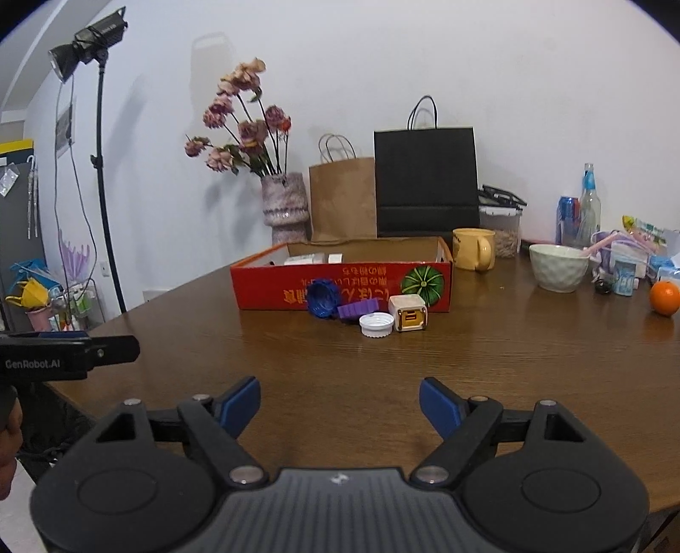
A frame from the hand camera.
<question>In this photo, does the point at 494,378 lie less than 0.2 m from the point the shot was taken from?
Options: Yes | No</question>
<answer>No</answer>
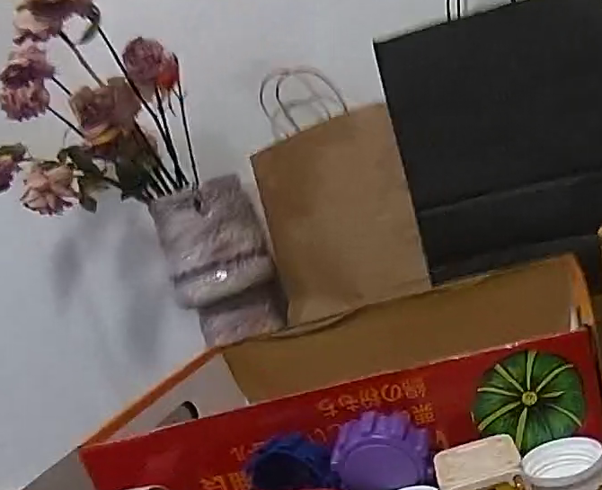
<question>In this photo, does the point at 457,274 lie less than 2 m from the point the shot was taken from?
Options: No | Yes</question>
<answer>Yes</answer>
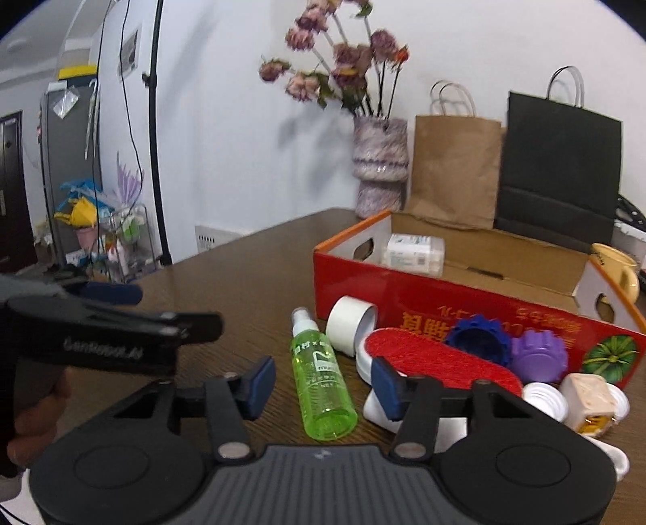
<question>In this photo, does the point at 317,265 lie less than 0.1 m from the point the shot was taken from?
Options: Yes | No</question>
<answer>No</answer>
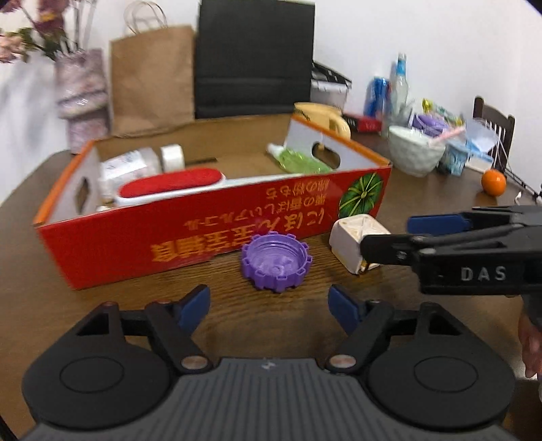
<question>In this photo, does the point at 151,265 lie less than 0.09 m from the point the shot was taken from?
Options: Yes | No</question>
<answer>No</answer>
